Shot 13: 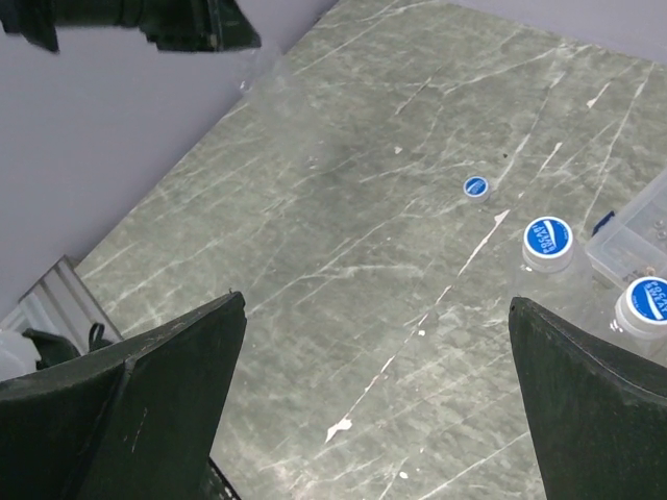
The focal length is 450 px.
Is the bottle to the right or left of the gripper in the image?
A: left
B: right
B

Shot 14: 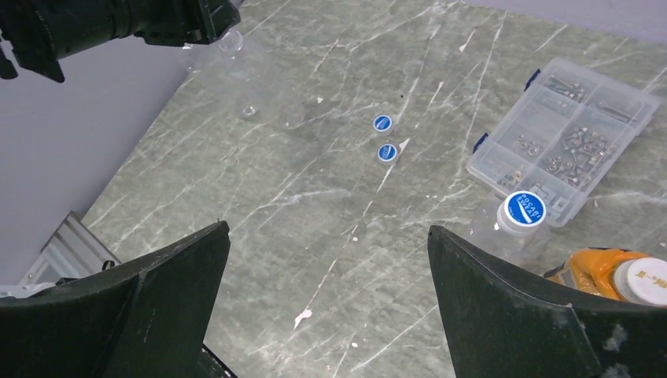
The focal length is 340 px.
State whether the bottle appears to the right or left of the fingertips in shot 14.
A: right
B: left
A

